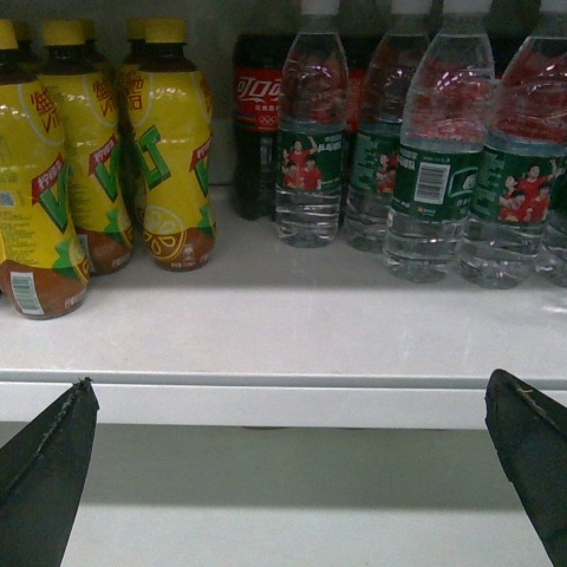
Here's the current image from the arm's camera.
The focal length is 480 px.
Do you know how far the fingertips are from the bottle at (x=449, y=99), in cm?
About 33.0 centimetres from the bottle at (x=449, y=99).

